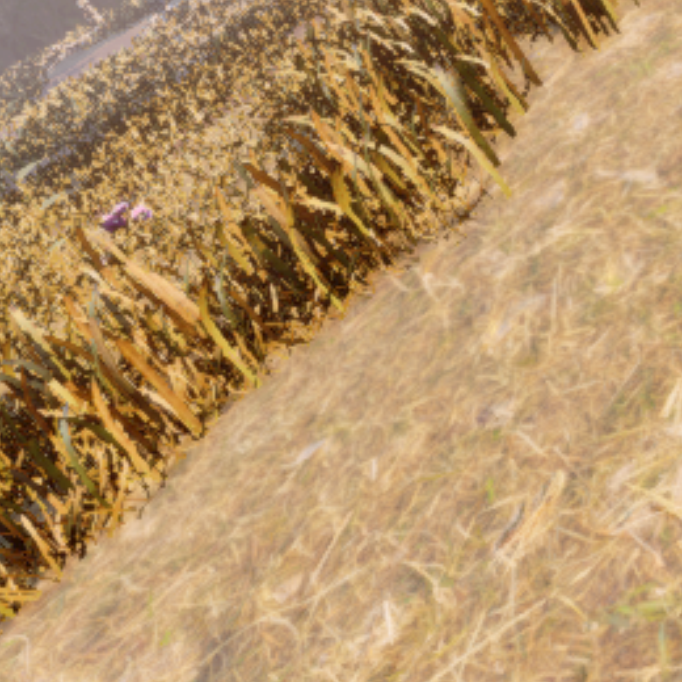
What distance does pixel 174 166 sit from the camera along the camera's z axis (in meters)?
15.4

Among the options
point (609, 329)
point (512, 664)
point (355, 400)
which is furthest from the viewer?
point (355, 400)

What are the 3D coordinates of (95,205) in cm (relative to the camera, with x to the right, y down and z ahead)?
(-435, -261, 1654)

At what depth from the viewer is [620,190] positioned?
540 centimetres

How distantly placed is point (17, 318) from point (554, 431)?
6.77 metres

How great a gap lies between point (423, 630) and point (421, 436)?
4.09ft

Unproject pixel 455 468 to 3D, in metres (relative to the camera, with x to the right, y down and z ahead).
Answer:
(0.62, 0.65, 4.63)

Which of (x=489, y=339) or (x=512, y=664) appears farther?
(x=489, y=339)

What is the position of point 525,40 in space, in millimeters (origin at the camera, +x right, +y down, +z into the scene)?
(1991, -3297, 8695)

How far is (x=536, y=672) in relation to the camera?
345 cm

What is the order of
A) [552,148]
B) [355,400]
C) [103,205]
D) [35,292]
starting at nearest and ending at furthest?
1. [355,400]
2. [552,148]
3. [35,292]
4. [103,205]

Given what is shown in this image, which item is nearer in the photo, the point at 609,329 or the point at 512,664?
the point at 512,664

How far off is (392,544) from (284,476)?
1336 mm

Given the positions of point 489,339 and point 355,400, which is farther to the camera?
point 355,400

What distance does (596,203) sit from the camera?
5.49 meters

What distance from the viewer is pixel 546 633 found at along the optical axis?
3536mm

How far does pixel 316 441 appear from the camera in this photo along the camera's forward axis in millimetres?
5799

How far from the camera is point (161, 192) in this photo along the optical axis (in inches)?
596

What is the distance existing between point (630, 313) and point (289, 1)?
18.9 meters

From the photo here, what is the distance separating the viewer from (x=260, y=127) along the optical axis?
1351cm

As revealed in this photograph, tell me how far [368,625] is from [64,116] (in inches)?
1137

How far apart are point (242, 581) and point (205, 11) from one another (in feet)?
102

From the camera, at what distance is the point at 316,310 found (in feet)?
23.3
